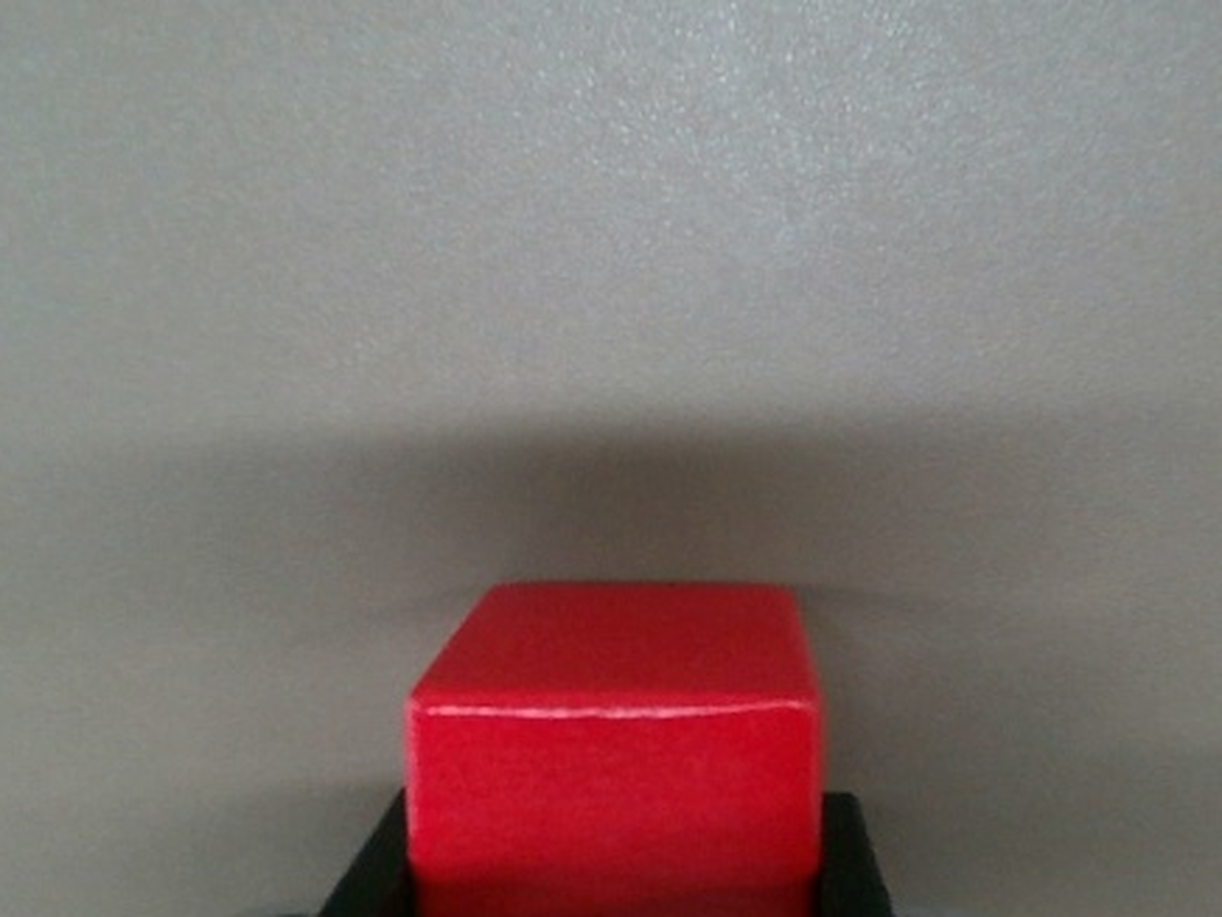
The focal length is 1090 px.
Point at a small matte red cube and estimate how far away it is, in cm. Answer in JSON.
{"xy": [612, 783], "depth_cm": 12.8}
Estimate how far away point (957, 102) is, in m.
0.156
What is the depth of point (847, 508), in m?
0.165
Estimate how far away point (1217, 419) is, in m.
0.162
